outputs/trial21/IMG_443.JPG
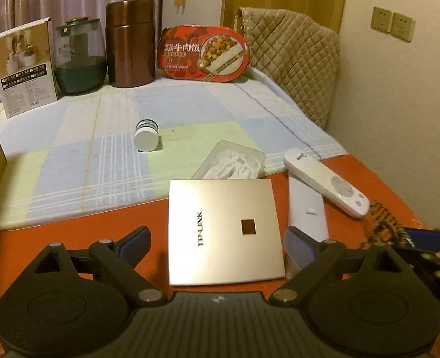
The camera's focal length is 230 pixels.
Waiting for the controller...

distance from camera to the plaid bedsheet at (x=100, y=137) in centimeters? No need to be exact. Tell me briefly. 30 centimetres, roughly.
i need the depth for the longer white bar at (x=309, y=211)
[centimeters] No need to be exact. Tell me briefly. Looks like 21 centimetres.
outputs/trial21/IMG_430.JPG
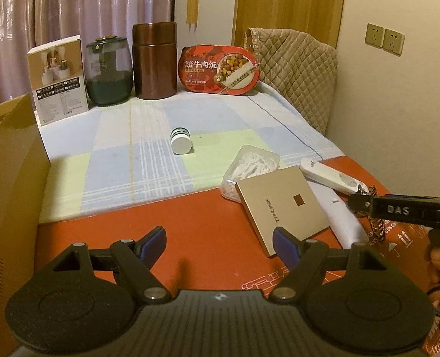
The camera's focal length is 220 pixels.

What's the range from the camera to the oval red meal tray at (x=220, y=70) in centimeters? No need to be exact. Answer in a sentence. I'd estimate 52 centimetres.
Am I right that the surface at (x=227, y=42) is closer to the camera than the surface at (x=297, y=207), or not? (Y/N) N.
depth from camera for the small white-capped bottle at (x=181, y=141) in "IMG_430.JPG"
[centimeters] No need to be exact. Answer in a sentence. The small white-capped bottle at (x=181, y=141) in "IMG_430.JPG" sits about 32 centimetres away.
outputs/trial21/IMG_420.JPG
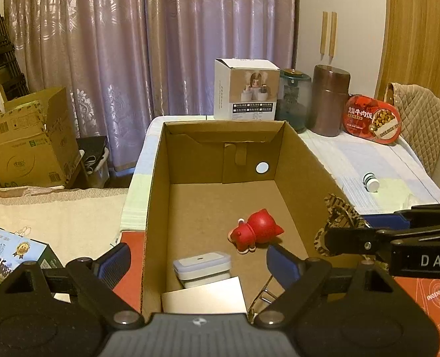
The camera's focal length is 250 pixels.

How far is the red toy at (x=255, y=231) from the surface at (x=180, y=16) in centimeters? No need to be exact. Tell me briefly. 132 centimetres or so.
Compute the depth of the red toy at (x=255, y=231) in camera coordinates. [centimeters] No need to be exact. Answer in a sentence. I'd estimate 34 centimetres.
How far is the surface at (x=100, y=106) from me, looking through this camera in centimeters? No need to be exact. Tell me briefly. 149 centimetres, roughly.
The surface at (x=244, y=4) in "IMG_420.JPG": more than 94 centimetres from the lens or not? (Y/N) Y.
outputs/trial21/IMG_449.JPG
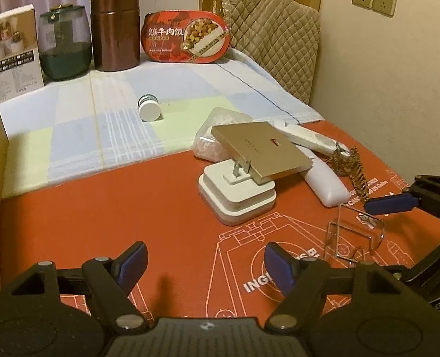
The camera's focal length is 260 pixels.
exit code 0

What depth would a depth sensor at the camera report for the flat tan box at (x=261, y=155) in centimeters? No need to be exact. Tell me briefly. 27 centimetres, roughly.
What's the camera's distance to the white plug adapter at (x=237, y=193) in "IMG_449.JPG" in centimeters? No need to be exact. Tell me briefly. Around 24 centimetres.
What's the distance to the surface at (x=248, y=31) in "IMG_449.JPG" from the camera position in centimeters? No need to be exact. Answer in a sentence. I'd estimate 67 centimetres.
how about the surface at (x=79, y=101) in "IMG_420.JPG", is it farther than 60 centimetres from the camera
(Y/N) Y.
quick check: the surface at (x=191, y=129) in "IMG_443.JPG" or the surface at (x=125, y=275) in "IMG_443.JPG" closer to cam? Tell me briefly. The surface at (x=125, y=275) in "IMG_443.JPG", it seems.
